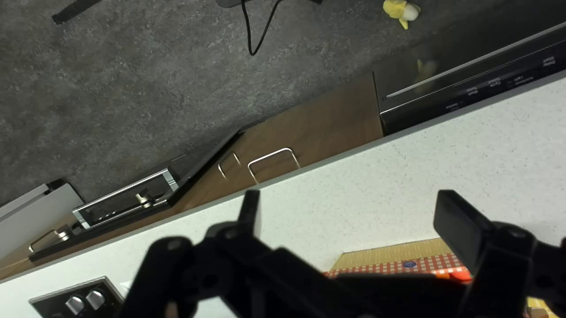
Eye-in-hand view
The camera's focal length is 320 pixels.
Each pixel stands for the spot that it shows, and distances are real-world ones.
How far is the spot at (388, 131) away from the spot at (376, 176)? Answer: 9.2 centimetres
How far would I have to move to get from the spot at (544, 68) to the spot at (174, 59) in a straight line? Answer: 138.9 centimetres
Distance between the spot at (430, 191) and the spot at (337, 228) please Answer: 16.2 centimetres
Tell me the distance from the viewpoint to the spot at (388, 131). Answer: 54.7 centimetres
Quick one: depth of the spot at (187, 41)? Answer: 143.4 centimetres
